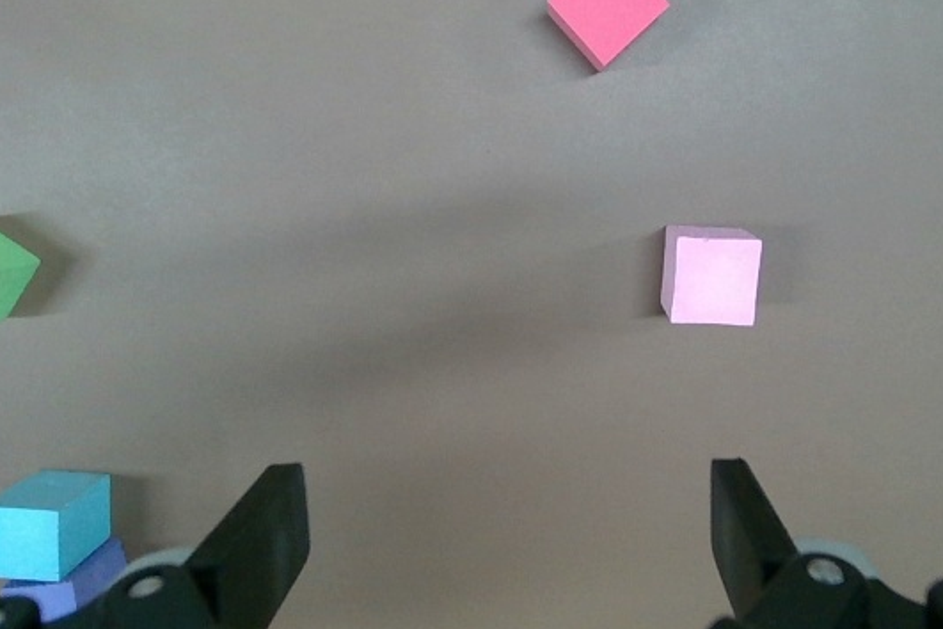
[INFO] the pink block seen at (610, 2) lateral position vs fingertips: Right: 0.050 metres.
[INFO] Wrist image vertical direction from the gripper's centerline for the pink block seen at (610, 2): Up.
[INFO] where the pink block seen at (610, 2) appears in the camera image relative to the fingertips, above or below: Above.
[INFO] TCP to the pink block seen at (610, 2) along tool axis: 0.317 metres.
